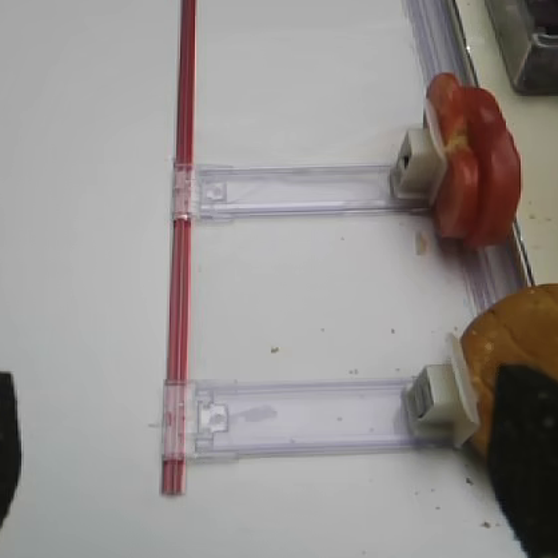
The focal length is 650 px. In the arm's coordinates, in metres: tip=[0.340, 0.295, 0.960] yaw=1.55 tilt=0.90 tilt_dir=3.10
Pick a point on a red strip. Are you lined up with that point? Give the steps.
Red strip: pixel (179, 279)
Spot straight below the gripper: (240, 542)
Error right in the image ≈ -0.031 m
Error up in the image ≈ 0.121 m
Image right, in the arm's axes = (cos(yaw), sin(yaw)) = (cos(1.55), sin(1.55)) = (0.021, 1.000)
Image up, in the arm's axes = (-sin(yaw), cos(yaw)) = (-1.000, 0.021)
Move = error right × image right + error up × image up = -0.031 × (0.021, 1.000) + 0.121 × (-1.000, 0.021) = (-0.122, -0.028) m
Goal = tip + move = (0.340, 0.295) + (-0.122, -0.028) = (0.218, 0.267) m
Distance to move = √((-0.122)² + (-0.028)²) = 0.125 m
Lined up (within 0.02 m)? 0.125 ≥ 0.02, so no
